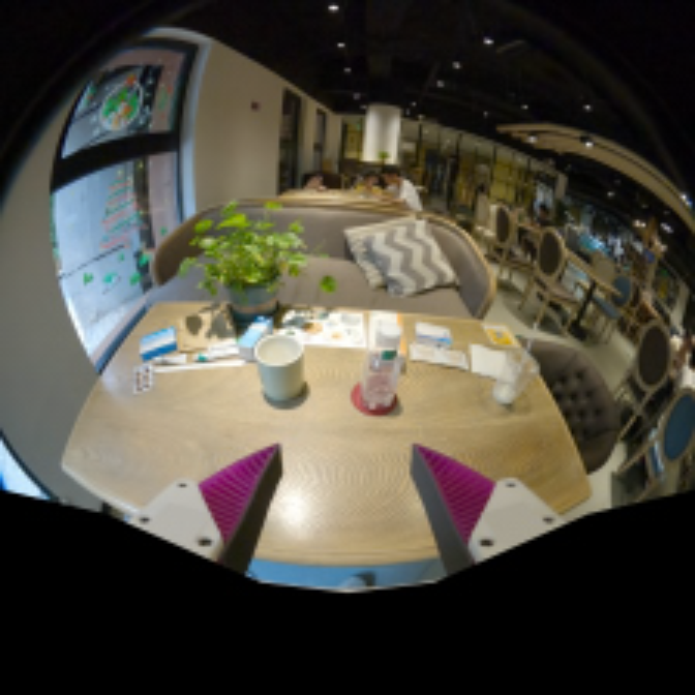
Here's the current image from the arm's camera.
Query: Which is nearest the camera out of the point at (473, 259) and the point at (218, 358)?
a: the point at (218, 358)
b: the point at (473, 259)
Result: a
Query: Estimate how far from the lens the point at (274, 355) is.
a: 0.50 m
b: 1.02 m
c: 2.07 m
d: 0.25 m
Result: a
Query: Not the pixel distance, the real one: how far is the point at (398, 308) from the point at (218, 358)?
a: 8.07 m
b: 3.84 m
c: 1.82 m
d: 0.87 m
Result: d
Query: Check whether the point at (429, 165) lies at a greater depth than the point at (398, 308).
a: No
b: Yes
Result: b
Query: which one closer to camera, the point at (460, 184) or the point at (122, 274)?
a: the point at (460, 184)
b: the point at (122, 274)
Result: b
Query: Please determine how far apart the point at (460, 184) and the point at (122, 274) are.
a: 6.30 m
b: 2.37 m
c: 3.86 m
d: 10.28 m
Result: a
